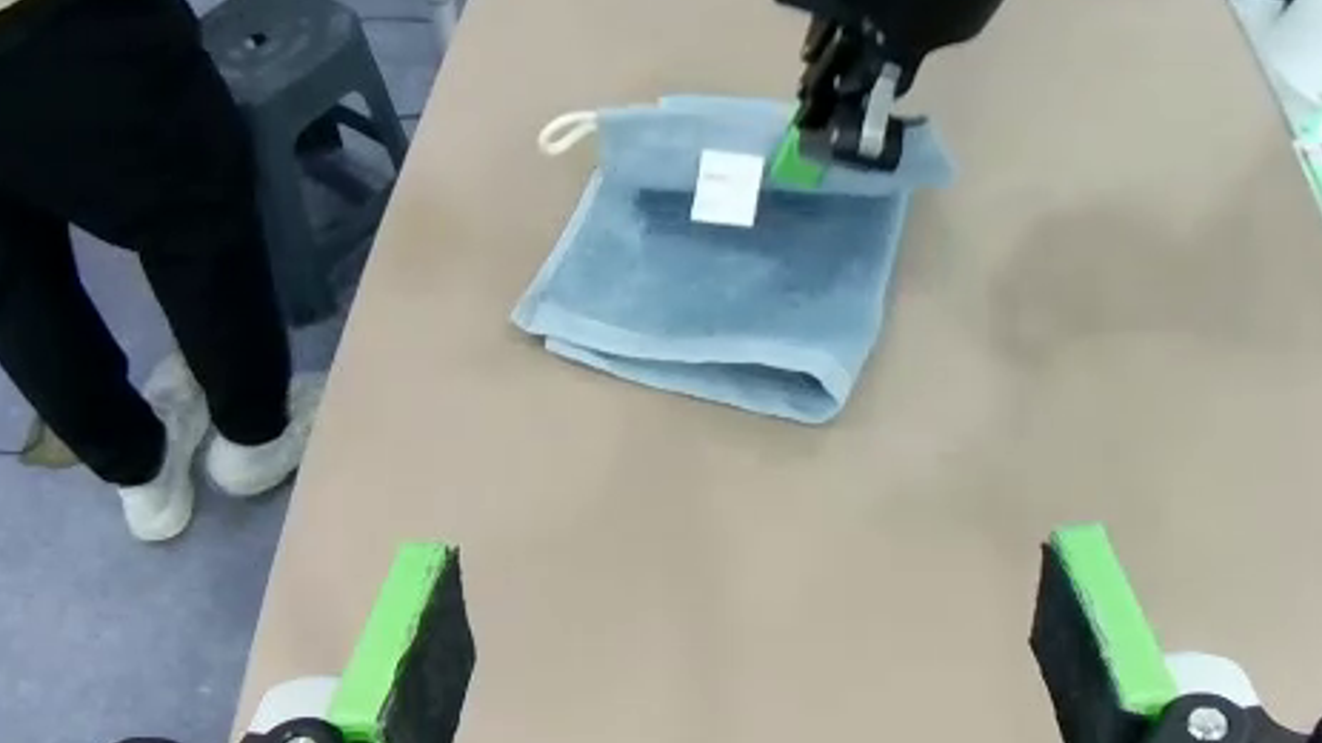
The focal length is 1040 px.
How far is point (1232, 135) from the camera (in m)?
0.671
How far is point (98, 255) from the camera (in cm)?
163.9
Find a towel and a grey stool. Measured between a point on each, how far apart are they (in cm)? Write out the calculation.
Towel: at (758, 315), depth ≈ 53.4 cm
Grey stool: at (292, 55), depth ≈ 132.7 cm
Offset in the image plane ≈ 72.1 cm
Depth offset = 132.7 - 53.4 = 79.3 cm
Distance = sqrt(offset in the image plane^2 + depth offset^2) = sqrt(72.1^2 + 79.3^2) = 107.2 cm
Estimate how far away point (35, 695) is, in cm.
112.2
